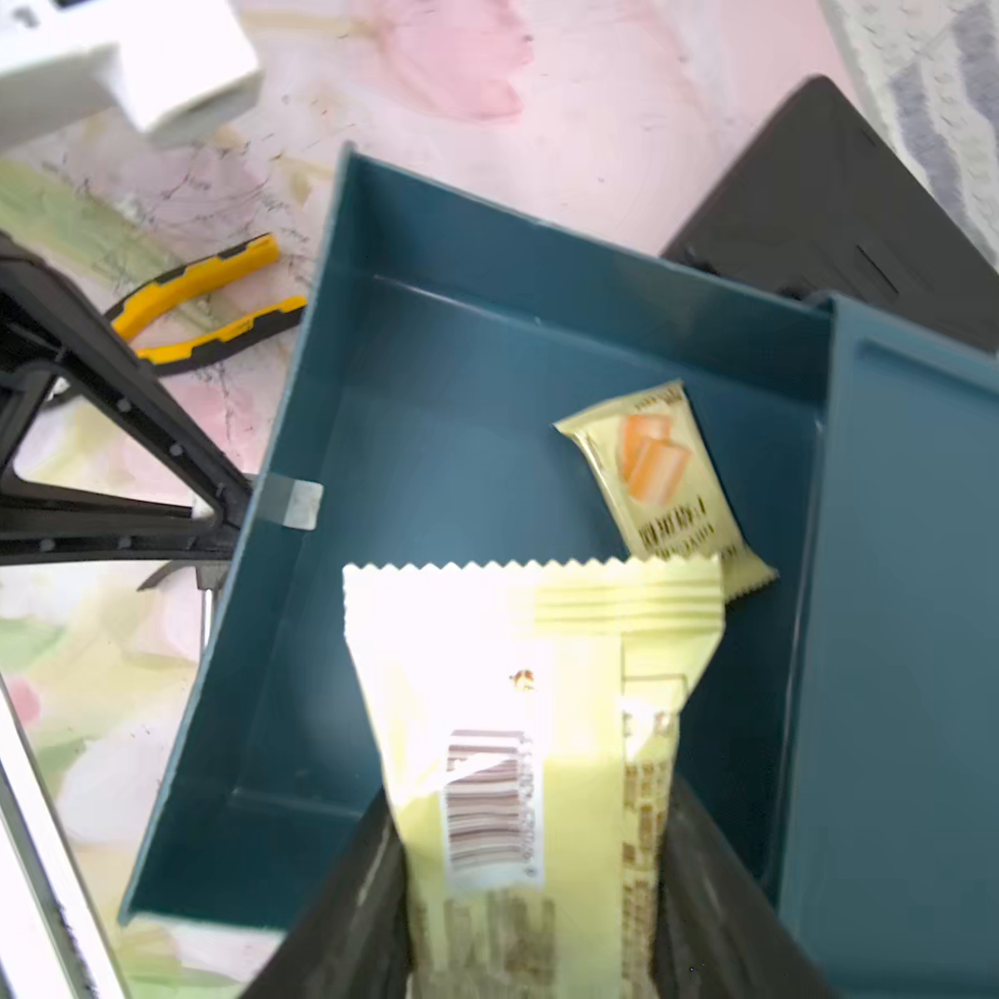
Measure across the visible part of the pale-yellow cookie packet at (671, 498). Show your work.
Real size ≈ 4.1 cm
Endpoints: (618, 525), (716, 476)
Size in pixels = √((716 − 618)² + (525 − 476)²) = 110 px
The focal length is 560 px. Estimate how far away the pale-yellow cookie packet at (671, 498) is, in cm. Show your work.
Distance = focal length × real size ÷ size in pixels = 560 × 4.1 ÷ 110 = 20.9 cm
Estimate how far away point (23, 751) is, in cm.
28.3
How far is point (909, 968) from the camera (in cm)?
15.0
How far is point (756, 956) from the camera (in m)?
0.06
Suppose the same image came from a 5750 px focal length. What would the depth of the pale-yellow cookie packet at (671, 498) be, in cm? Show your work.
Distance = focal length × real size ÷ size in pixels = 5750 × 4.1 ÷ 110 = 214.3 cm
